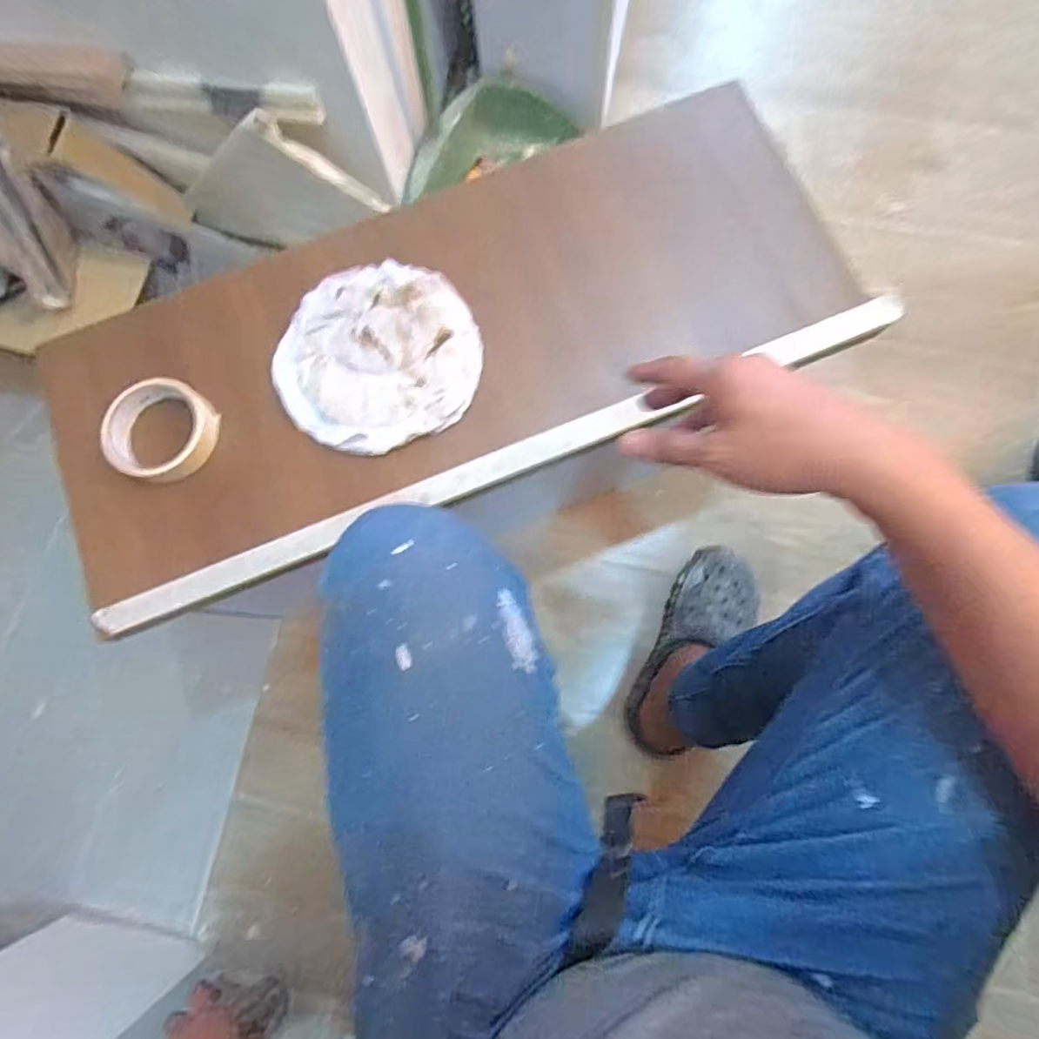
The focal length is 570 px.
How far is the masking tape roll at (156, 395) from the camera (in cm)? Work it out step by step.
Endpoints: (99, 430), (220, 430)
Actual size ≈ 11.0 cm
Size in pixels = 220 - 99 = 121 px
Distance = focal length × actual size / size in pixels = 570 × 11.0 / 121 = 51.8 cm
